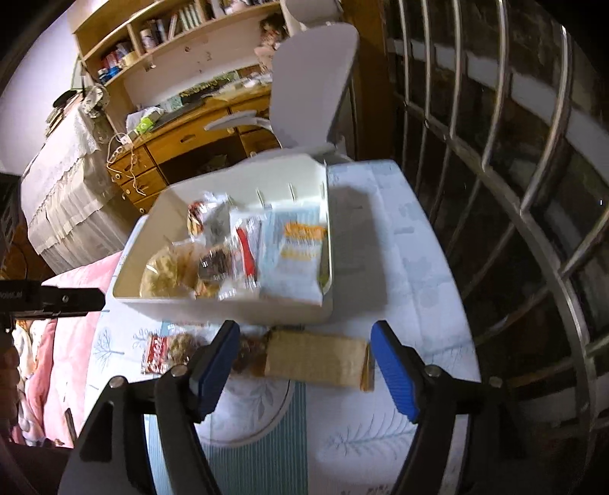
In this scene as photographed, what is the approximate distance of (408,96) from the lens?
48.8 centimetres

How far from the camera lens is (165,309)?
256 mm

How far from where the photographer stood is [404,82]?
0.465 metres

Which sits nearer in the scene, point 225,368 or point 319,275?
point 225,368

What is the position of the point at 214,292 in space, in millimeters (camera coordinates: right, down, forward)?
(-121, 40, 294)

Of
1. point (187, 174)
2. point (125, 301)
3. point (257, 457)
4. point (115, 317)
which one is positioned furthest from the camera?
point (187, 174)

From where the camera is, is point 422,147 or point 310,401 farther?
point 422,147

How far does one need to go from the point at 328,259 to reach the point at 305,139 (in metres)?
0.603

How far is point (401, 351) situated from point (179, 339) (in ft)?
0.918

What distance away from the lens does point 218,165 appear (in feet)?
4.677

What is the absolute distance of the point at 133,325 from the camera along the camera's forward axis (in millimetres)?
324

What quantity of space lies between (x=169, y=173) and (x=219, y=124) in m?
0.539

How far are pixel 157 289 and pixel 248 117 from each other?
2.796 feet

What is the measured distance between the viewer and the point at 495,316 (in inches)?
13.22

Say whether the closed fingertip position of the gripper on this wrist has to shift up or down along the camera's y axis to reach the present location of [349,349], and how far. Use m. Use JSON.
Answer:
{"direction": "down", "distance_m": 0.058}

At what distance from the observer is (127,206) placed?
117.4cm

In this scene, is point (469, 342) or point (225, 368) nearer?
point (225, 368)

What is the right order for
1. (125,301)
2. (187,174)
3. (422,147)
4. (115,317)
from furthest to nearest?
(187,174)
(422,147)
(115,317)
(125,301)

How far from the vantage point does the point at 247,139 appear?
3.186 ft

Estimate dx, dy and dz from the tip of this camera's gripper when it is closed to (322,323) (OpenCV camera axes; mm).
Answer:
(19, 38, 146)

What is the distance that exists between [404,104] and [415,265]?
0.527 m

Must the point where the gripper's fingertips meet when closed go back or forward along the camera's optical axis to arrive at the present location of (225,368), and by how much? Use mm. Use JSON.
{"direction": "back", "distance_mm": 45}

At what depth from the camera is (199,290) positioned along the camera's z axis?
0.299 m

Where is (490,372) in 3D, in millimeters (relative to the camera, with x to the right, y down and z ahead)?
(397, 236, 339)

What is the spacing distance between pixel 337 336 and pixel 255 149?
40.50 inches

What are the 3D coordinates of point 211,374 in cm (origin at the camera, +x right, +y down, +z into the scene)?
(-3.4, 4.0, 7.2)

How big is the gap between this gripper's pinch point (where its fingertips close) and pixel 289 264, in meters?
0.095
